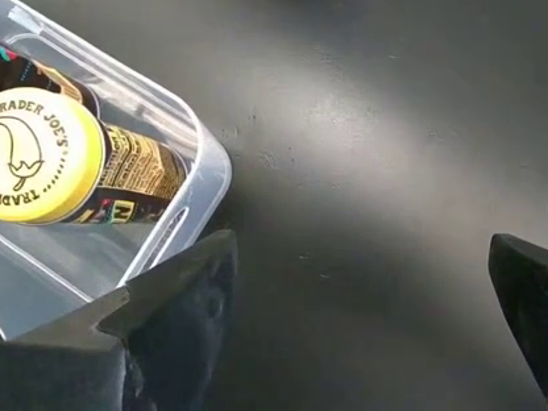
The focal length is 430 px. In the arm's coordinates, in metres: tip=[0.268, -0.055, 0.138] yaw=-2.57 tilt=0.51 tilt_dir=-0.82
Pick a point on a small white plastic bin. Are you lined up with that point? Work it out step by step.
Small white plastic bin: pixel (20, 272)
Spot straight below the gripper: (367, 243)
Offset right in the image: about -0.202 m
Offset up in the image: about -0.019 m
Image right, in the arm's axes = (cos(yaw), sin(yaw)) = (cos(-2.57), sin(-2.57)) = (-0.841, -0.541)
Image up, in the arm's axes = (-sin(yaw), cos(yaw)) = (0.541, -0.841)
Move = offset right * image right + offset up * image up = -0.202 * (-0.841, -0.541) + (-0.019) * (0.541, -0.841) = (0.160, 0.125) m
New position = tip + move = (0.268, -0.055) + (0.160, 0.125) = (0.428, 0.070) m
Length of the move = sqrt(0.160^2 + 0.125^2) = 0.203 m
Lined up (within 0.02 m)? 0.203 >= 0.02, so no
